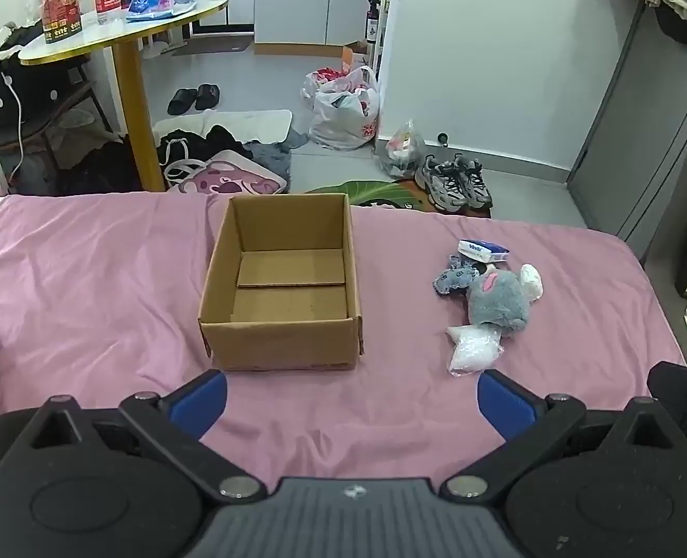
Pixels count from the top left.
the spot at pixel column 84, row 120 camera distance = 122cm
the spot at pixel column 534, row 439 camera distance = 7cm
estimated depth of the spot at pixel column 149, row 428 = 8cm
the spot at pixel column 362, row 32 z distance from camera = 208cm
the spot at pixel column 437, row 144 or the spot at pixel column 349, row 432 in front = the spot at pixel column 349, row 432
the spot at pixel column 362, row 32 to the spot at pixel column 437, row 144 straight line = 123cm
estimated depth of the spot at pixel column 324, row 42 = 215cm
